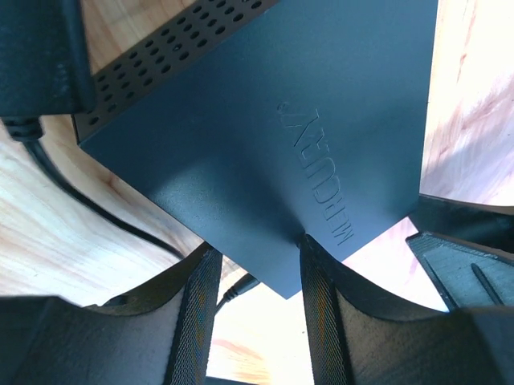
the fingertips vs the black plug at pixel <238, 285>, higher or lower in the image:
Higher.
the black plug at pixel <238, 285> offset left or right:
Left: 0.5 inches.
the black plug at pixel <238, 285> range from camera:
6.9 inches.
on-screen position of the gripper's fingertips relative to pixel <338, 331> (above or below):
Above.
